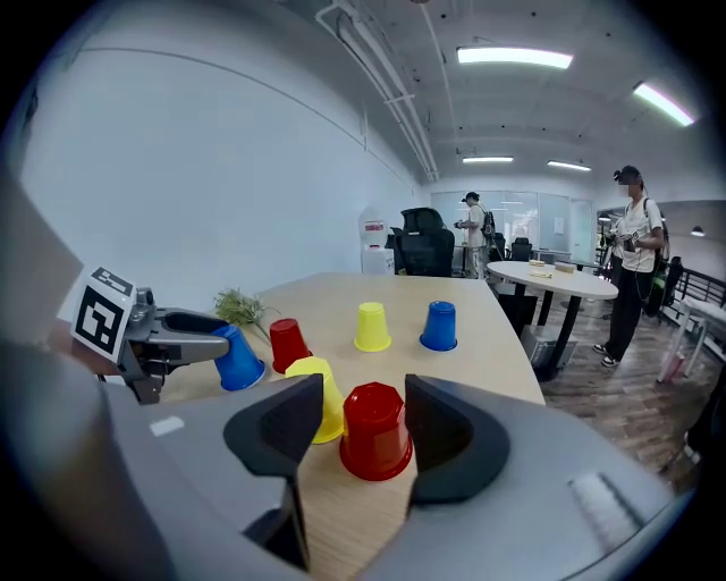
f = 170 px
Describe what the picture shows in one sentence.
Grippers reach toward red, yellow and blue cups set upside down on a wooden table, with people standing in a bright office-like room behind.
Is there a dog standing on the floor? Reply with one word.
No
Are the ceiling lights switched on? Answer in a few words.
Yes, they are on
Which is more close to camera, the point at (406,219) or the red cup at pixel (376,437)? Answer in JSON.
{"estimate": "red cup at pixel (376,437)"}
